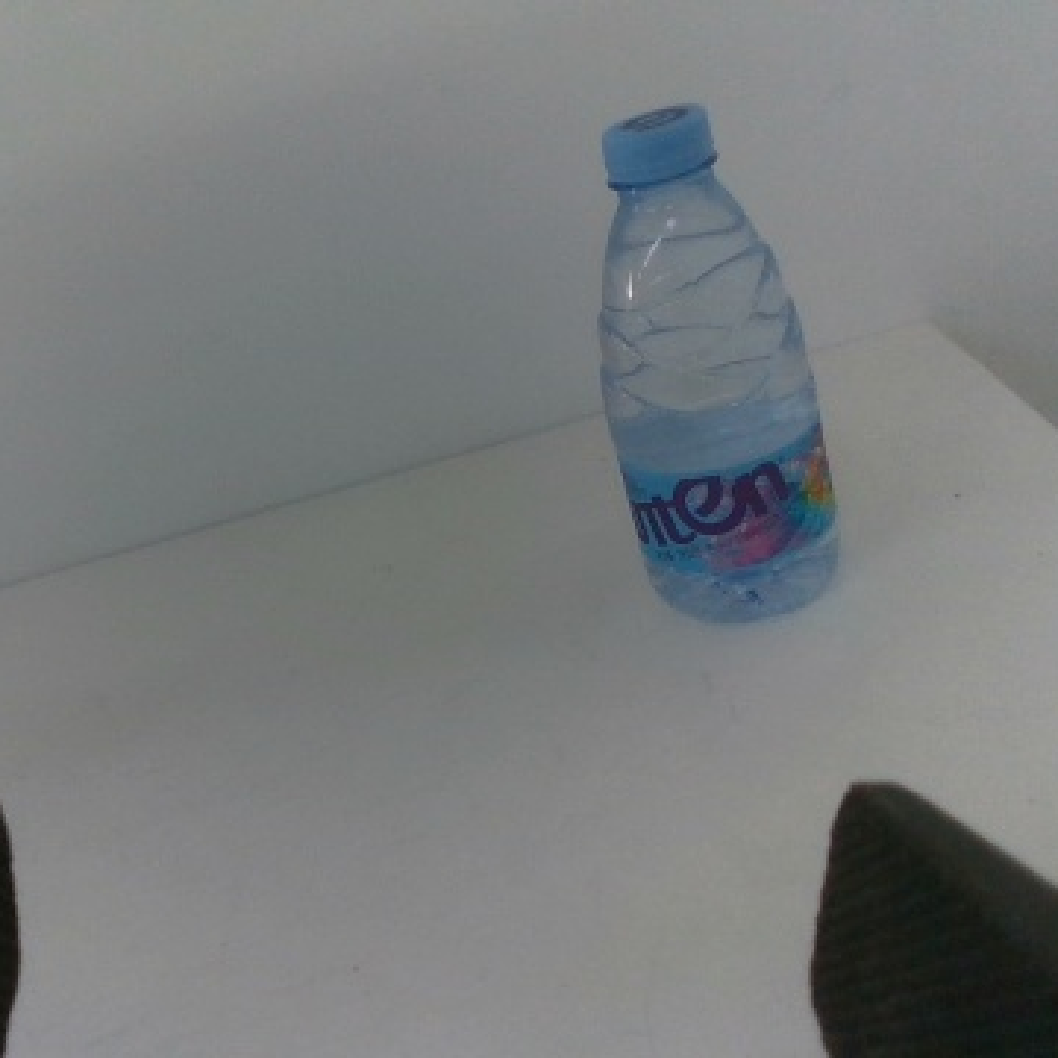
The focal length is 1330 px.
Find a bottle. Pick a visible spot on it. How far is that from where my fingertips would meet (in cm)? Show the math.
Where the fingertips would meet: at (420, 880), depth: about 11.9 cm
Bottle: at (709, 386), depth: about 40.1 cm
Ahead = object depth - fingertip depth = 40.1 - 11.9 = 28.2 cm
Right of the fingertips: about 10.3 cm
Down from the fingertips: about -7.4 cm
Total distance = sqrt(ahead^2 + right^2 + down^2) = sqrt(28.2^2 + 10.3^2 + (-7.4)^2) = 30.9 cm
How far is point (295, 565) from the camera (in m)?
0.590
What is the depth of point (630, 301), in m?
0.399
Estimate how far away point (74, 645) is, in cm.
58.6
